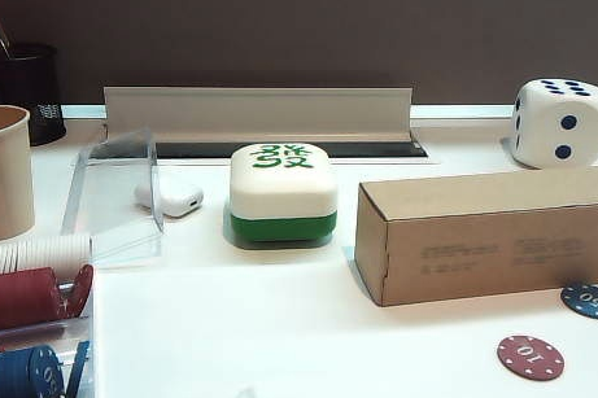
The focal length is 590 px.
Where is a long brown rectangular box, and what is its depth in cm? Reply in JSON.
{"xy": [439, 239], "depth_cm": 39.3}
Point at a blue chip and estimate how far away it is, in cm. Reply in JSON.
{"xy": [590, 301], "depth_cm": 41.3}
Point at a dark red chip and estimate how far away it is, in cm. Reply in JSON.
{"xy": [531, 357], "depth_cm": 36.0}
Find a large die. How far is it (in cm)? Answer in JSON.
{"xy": [559, 128], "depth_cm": 60.6}
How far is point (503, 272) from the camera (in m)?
0.415
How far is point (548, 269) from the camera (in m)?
0.422
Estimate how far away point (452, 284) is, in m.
0.410
